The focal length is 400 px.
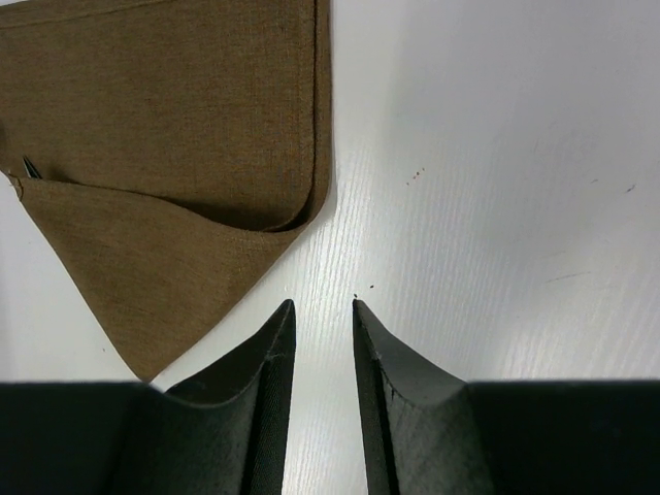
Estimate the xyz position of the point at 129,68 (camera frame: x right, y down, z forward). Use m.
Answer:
(-0.151, -0.137, 0.304)

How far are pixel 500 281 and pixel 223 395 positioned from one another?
0.201 m

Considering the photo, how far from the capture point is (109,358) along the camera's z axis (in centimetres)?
39.4

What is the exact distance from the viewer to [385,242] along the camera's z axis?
25.4 cm

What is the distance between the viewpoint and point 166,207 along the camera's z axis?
0.317m

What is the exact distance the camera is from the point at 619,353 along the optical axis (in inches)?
8.40

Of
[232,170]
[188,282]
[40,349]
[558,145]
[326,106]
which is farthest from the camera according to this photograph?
[40,349]

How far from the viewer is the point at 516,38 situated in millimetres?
202

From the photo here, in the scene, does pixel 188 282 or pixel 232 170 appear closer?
pixel 232 170

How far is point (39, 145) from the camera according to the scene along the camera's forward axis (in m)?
0.365

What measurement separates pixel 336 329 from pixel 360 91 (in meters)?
0.156

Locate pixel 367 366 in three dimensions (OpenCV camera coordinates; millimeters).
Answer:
(9, 27, 93)

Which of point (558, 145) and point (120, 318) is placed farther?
point (120, 318)

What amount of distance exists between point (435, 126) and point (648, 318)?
149 mm

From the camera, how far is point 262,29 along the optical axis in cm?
25.4

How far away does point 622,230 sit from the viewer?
0.661ft

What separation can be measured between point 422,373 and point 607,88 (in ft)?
0.624
